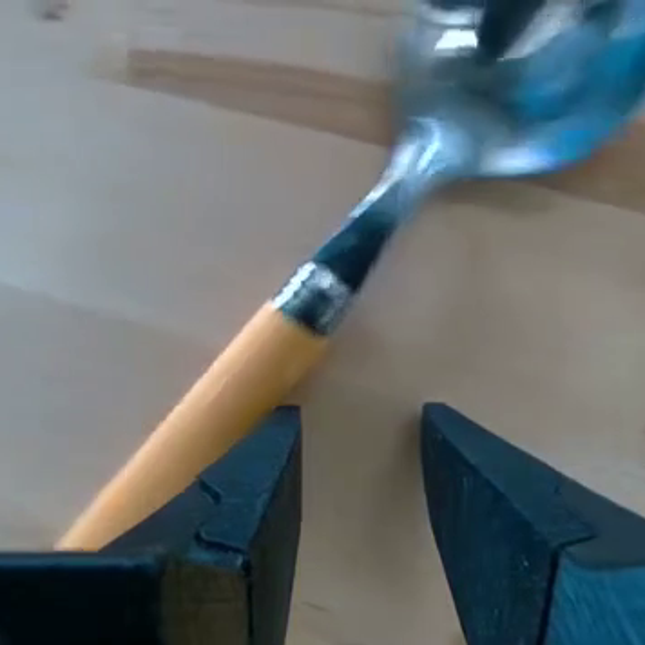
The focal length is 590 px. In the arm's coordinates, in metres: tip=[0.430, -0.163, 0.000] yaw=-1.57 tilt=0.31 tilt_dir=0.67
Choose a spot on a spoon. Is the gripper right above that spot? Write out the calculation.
Spoon: pixel (354, 272)
Spot straight below the gripper: (372, 418)
Offset right in the image: about -0.003 m
Offset up in the image: about 0.028 m
Image right, in the arm's axes = (cos(yaw), sin(yaw)) = (cos(-1.57), sin(-1.57)) = (0.001, -1.000)
Image up, in the arm's axes = (-sin(yaw), cos(yaw)) = (1.000, 0.001)
Move = offset right * image right + offset up * image up = -0.003 * (0.001, -1.000) + 0.028 * (1.000, 0.001) = (0.028, 0.003) m
Target = tip + move = (0.430, -0.163) + (0.028, 0.003) = (0.458, -0.160) m
Length of the move = sqrt(0.028^2 + 0.003^2) = 0.028 m
Lined up (within 0.02 m)? 0.028 >= 0.02, so no
